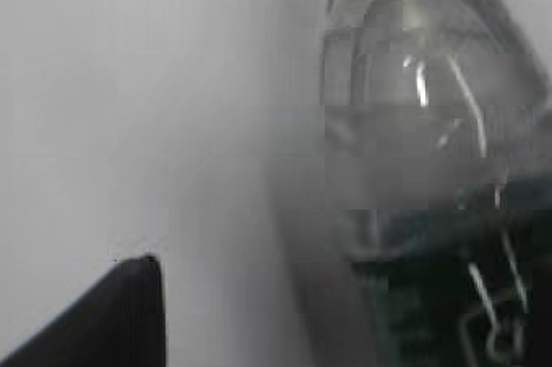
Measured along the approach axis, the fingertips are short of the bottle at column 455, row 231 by 6 cm.
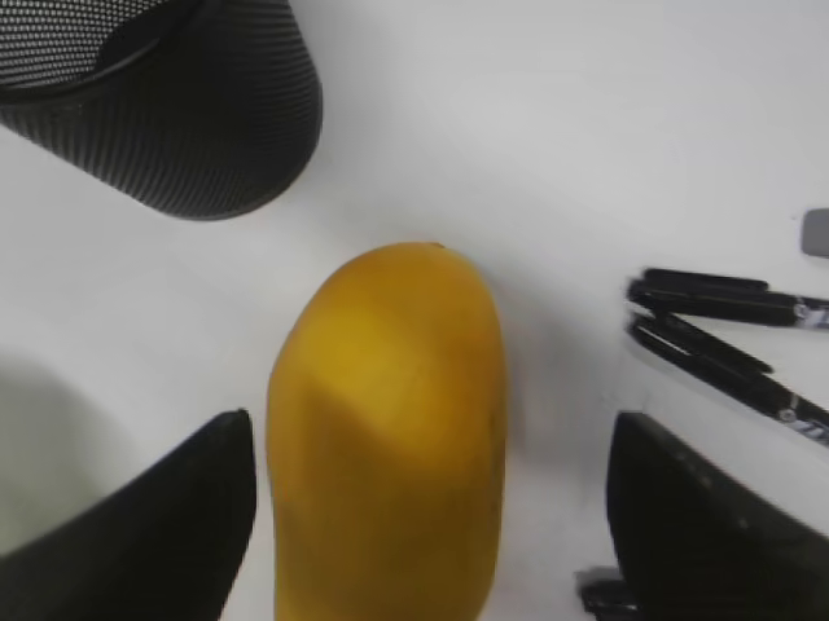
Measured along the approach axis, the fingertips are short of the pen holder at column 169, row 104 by 3 cm.
